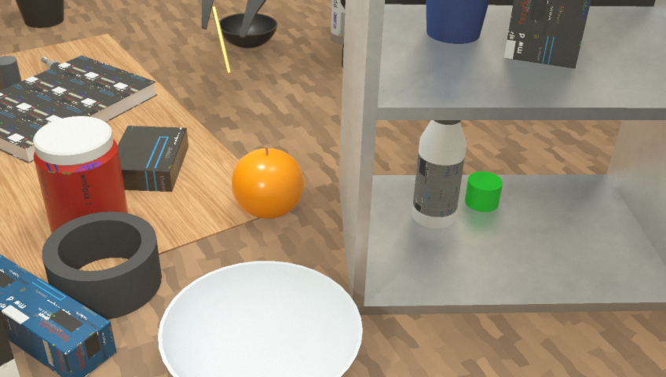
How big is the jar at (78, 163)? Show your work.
Physical span ≈ 10.1 cm
Edges: (67, 118), (90, 213)
Span in pixels = √((90 - 67)² + (213 - 118)²) = 98 px
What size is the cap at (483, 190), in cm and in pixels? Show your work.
Physical span ≈ 4.6 cm
Edges: (480, 211), (486, 172)
Span in pixels = √((486 - 480)² + (211 - 172)²) = 39 px
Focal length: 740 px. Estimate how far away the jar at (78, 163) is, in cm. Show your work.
Depth = focal length · physical span / span in pixels = 740 · 10.1 / 98 = 76.3 cm
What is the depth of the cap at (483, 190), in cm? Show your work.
Depth = focal length · physical span / span in pixels = 740 · 4.6 / 39 = 87.3 cm
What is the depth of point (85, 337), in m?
0.613
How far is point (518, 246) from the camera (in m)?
0.775
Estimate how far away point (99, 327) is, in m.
0.623
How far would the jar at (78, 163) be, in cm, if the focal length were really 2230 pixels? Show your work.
Depth = focal length · physical span / span in pixels = 2230 · 10.1 / 98 = 229.8 cm
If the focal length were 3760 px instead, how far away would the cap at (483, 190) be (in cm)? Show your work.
Depth = focal length · physical span / span in pixels = 3760 · 4.6 / 39 = 443.5 cm
